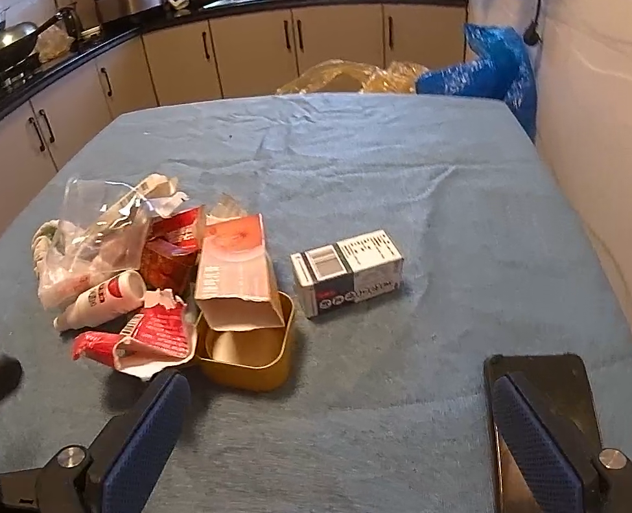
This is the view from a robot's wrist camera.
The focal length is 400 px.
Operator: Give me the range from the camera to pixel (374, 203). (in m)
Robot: About 0.39 meters
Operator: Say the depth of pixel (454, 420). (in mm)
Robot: About 222 millimeters
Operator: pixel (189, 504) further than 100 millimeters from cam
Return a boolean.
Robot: True
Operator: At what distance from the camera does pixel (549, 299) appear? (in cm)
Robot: About 28 centimeters
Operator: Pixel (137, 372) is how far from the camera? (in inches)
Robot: About 8 inches
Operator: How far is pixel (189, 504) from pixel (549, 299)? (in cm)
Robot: About 30 centimeters
